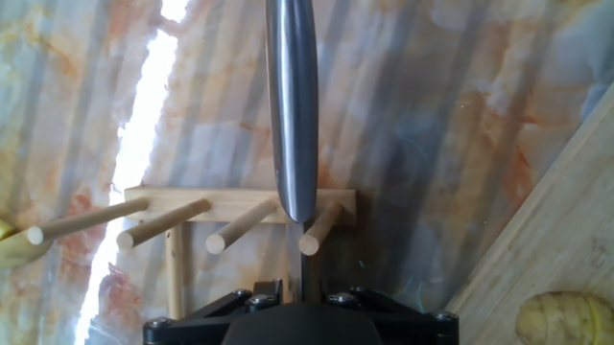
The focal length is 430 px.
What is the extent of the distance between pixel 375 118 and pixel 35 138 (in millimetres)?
243

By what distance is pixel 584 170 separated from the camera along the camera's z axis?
0.788 feet

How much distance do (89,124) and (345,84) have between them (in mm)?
182

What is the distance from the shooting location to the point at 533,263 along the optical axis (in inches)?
9.82

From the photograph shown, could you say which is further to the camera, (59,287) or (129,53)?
(59,287)

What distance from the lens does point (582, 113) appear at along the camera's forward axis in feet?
0.829

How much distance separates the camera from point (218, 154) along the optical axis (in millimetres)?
293

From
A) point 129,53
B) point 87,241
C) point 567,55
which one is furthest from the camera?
point 87,241

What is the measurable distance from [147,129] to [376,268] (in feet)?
0.596

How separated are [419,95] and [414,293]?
0.127 metres

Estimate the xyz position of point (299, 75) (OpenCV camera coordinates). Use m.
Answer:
(-0.003, -0.030, 0.141)

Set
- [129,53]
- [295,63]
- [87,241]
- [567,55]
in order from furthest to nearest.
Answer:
1. [87,241]
2. [129,53]
3. [567,55]
4. [295,63]

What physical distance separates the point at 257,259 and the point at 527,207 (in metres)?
0.172

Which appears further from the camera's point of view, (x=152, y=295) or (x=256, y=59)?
(x=152, y=295)

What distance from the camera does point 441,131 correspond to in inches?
10.53

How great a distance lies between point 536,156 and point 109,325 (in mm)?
314

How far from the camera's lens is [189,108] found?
0.961 ft

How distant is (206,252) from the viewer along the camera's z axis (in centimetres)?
30.2

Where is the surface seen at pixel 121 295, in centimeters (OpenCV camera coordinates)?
(-13.7, 9.2, 31.7)

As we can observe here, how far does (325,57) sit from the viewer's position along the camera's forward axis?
0.275 metres

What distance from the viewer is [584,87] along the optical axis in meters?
0.251

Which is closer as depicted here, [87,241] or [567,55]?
[567,55]

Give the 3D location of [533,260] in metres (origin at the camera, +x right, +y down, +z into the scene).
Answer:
(0.128, 0.052, 0.249)
